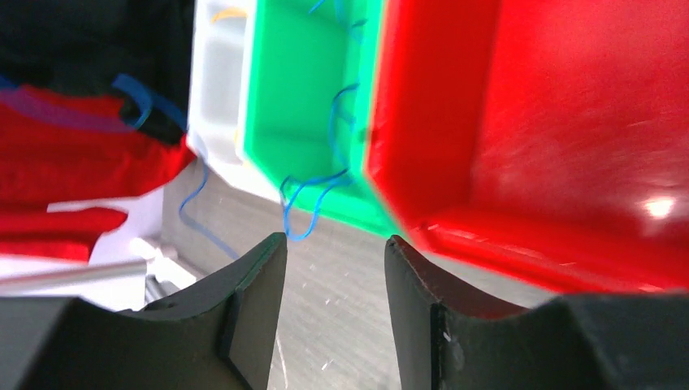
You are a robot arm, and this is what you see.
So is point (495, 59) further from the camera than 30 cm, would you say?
No
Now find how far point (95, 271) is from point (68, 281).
3.5 cm
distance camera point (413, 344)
9.0 cm
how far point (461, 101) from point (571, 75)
5.0 cm
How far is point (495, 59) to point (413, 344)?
16.5 cm
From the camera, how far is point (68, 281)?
51.2 cm
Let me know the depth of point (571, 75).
16.4 cm
